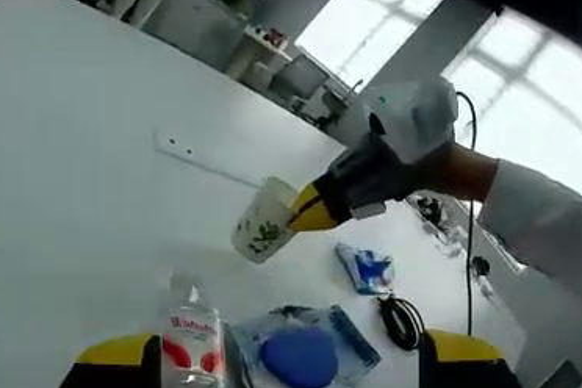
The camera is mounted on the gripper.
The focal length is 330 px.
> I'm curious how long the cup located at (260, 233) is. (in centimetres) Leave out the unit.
9.2
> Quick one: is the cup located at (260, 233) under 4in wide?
yes
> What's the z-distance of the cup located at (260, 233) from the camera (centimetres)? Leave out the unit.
34.8
